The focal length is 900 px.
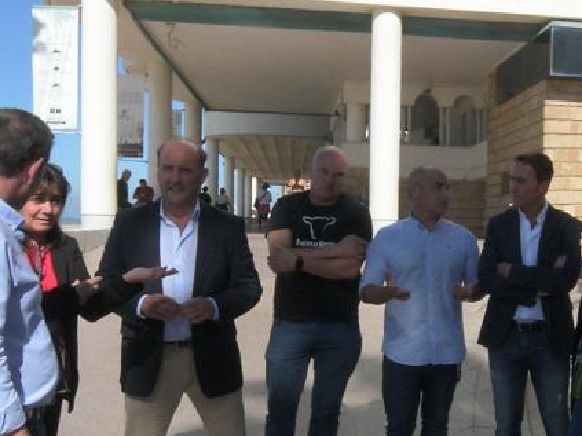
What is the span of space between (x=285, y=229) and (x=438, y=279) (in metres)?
0.90

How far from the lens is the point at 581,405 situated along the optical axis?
4.04 metres

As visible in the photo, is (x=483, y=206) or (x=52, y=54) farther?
(x=483, y=206)

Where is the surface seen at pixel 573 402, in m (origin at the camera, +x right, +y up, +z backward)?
(1.30, -0.86, -4.09)

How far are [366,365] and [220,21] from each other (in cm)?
1432

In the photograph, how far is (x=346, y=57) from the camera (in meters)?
25.6

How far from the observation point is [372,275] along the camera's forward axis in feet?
16.6

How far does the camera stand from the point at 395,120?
21.1m

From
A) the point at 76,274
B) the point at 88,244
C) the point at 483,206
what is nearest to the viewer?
the point at 76,274

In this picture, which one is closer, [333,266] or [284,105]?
[333,266]

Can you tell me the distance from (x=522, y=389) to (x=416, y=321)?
677mm

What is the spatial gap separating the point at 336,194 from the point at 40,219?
5.17ft

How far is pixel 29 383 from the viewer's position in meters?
3.40

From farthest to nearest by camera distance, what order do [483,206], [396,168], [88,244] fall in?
1. [483,206]
2. [396,168]
3. [88,244]

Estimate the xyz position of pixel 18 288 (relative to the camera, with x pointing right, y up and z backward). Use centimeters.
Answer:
(-88, -22, -322)

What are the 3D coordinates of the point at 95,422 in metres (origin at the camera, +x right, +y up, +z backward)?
(-1.37, -1.47, -7.04)

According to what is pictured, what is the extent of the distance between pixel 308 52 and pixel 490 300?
69.6 ft

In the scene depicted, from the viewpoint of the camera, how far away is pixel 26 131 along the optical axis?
328cm

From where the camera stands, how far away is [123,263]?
4587 mm

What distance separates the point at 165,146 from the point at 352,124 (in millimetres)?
26249

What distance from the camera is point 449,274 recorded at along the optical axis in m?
4.97

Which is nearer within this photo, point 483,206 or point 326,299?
point 326,299

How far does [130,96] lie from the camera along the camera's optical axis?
1400 inches
